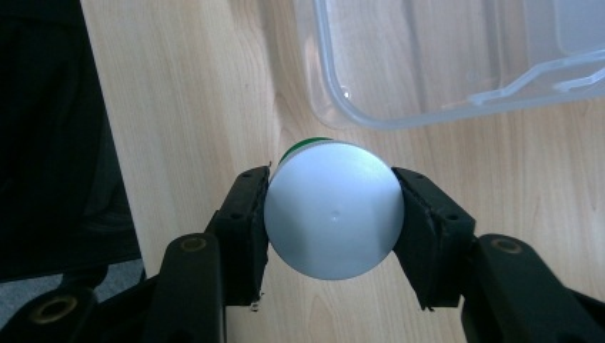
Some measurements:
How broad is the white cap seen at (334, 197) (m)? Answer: Width-wise, the white cap seen at (334, 197) comes in at 0.038m.
